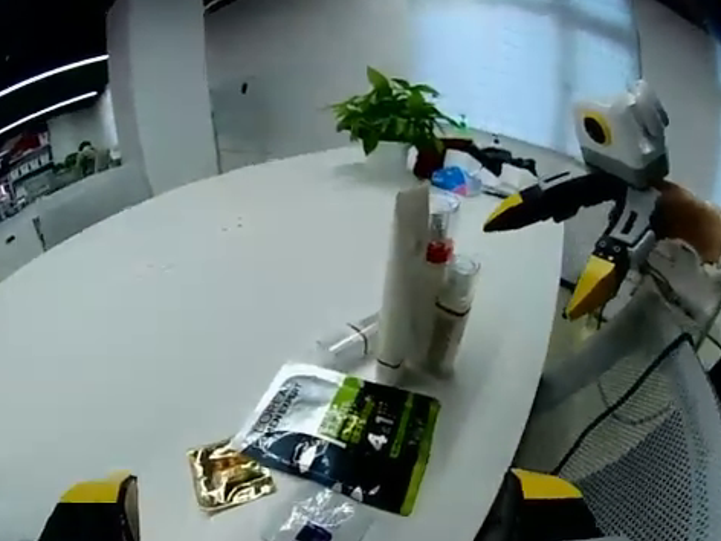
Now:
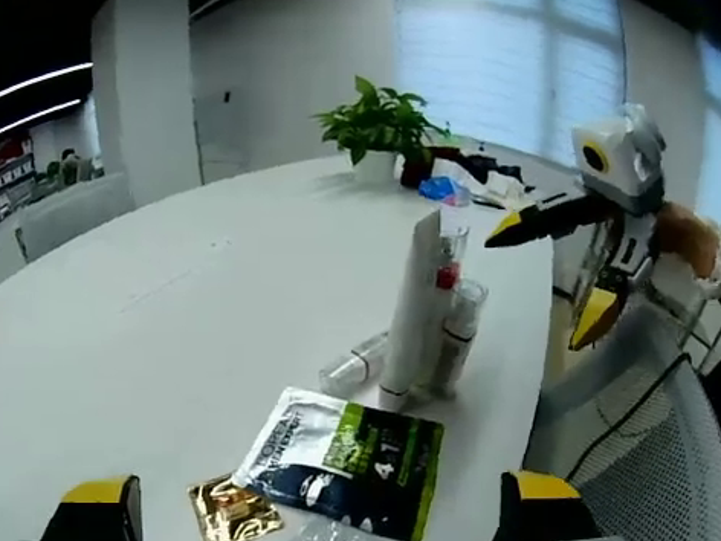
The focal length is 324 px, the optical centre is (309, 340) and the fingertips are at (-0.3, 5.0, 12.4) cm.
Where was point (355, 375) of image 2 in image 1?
[354, 350]
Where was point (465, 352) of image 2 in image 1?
[460, 327]
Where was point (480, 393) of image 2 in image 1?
[477, 371]
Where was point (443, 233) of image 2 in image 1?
[434, 209]
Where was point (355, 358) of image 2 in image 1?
[354, 334]
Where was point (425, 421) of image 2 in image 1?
[420, 395]
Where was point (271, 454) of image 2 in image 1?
[268, 422]
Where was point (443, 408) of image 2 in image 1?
[440, 385]
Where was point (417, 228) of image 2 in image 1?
[399, 198]
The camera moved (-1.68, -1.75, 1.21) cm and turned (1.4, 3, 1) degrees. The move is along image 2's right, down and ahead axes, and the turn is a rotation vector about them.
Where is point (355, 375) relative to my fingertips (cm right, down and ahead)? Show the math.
Same point in image 1: (354, 350)
Lens distortion: small
With the camera's turn undone = (354, 350) rotated by (-1.4, -3, -1) degrees = (337, 357)
Parallax in x = 337 − 355 = -18 px
Pixels from centre = 337 − 309 = 28 px
Depth = (focal length × move right − pixels from centre × move ahead) / parallax = (324 × (-1.68) − 28 × 1.21) / (-18) = (-544.32 − 33.88) / (-18) = -578.2 / (-18) = 32.1 cm
Right of the camera = (x − centre x) × depth / focal length = (355 − 309) × 32.1 / 324 = 4.6 cm
Down from the camera = (y − centre y) × depth / focal length = (375 − 340) × 32.1 / 324 = 3.5 cm
From the fingertips = (right, down, depth) − fingertips = (4.6, 3.5, 32.1) − (-0.3, 5.0, 12.4) = (4.9, -1.5, 19.7) cm
Between the fingers? no
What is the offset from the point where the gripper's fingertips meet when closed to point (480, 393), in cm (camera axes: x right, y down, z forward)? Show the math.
Same point in image 1: (477, 371)
Lens distortion: significant, but it mostly cancels in the depth
With the camera's turn undone = (477, 371) rotated by (-1.4, -3, -1) degrees = (457, 375)
Parallax in x = 457 − 480 = -23 px
Pixels from centre = 457 − 309 = 148 px
Depth = (focal length × move right − pixels from centre × move ahead) / parallax = (324 × (-1.68) − 148 × 1.21) / (-23) = (-544.32 − 179.08) / (-23) = -723.4 / (-23) = 31.5 cm
Right of the camera ≈ 18.8 cm
Down from the camera ≈ 5.8 cm
From the fingertips = (right, down, depth) − fingertips = (18.8, 5.8, 31.5) − (-0.3, 5.0, 12.4) = (19.1, 0.8, 19.1) cm
Between the fingers? no
